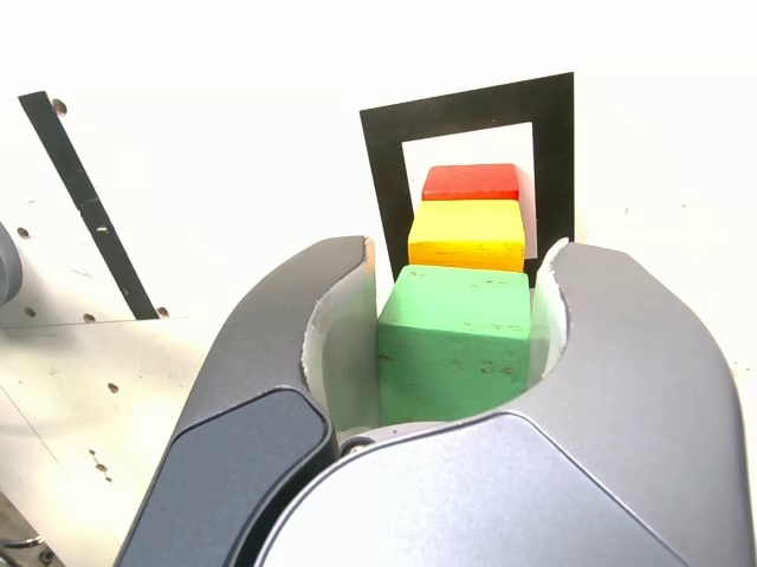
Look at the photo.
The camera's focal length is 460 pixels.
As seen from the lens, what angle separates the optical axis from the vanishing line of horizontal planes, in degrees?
58 degrees
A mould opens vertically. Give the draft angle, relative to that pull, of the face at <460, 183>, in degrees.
1 degree
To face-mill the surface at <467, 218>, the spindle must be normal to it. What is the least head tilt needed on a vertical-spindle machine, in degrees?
89 degrees
